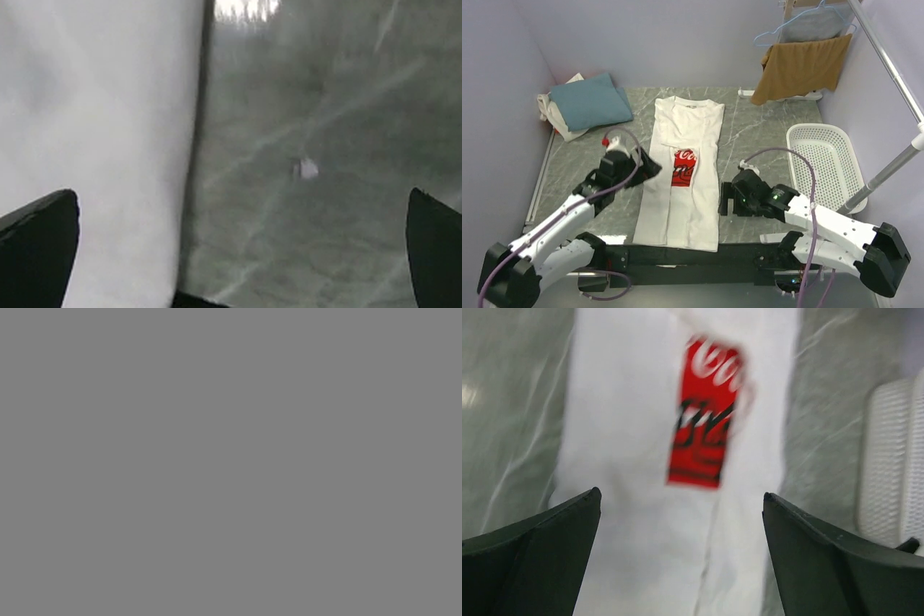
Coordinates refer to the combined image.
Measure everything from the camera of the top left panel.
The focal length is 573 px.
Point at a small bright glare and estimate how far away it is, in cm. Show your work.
Location: (249, 6)
Edge pixels: (216, 4), (278, 8)
Apparent span = √((278 − 216)² + (8 − 4)²) = 62 px
True span ≈ 2.1 cm
Depth = focal length × true span ÷ apparent span = 573 × 2.1 ÷ 62 = 19.4 cm
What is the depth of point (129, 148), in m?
0.221
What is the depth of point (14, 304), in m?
0.111
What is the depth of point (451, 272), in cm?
11.3
